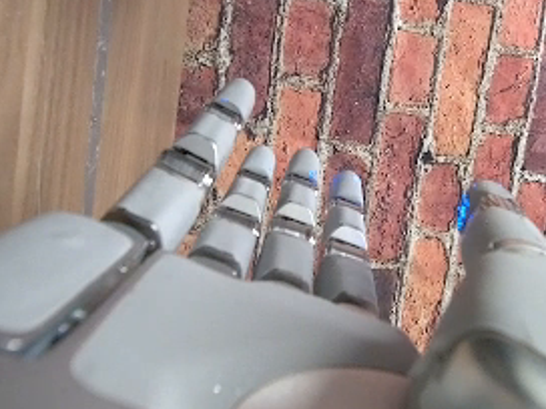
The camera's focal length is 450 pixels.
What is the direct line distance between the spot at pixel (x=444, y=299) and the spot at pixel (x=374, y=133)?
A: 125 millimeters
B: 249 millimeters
B: 249 millimeters
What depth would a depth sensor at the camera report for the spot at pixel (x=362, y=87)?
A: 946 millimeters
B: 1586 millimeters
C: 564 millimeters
C: 564 millimeters
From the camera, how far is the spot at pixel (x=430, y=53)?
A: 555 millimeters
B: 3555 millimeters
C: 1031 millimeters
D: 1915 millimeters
A: 555 millimeters
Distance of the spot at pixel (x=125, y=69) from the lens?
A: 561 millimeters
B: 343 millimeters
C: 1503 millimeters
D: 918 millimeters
B: 343 millimeters
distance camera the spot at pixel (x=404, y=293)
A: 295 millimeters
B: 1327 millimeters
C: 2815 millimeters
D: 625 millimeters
D: 625 millimeters
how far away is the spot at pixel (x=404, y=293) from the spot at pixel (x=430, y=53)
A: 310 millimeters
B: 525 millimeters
A: 310 millimeters
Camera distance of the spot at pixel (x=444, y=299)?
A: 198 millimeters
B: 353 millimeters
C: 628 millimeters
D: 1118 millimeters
C: 628 millimeters
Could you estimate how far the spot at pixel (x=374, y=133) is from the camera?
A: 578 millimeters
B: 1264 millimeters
A: 578 millimeters
